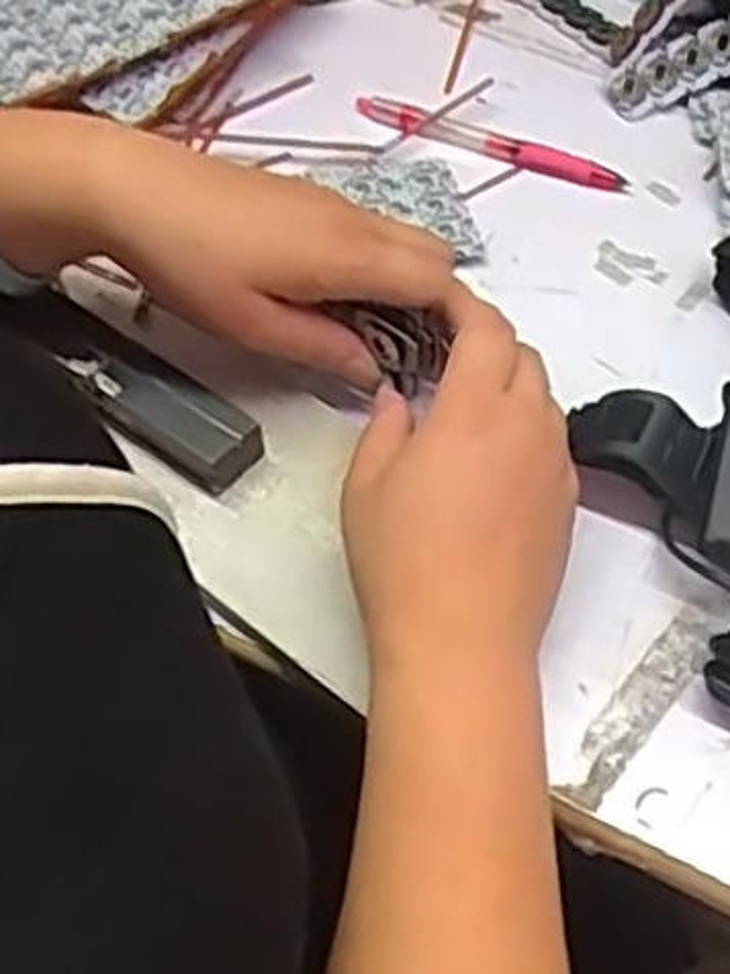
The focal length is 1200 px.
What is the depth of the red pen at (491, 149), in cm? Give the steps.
Edge pixels: (356, 104), (627, 184)
True size parallel to the image plane ≈ 13.9 cm
Apparent size = √((627 - 356)² + (184 - 104)²) = 283 px
Depth = focal length · true size / apparent size = 1200 · 13.9 / 283 = 58.9 cm
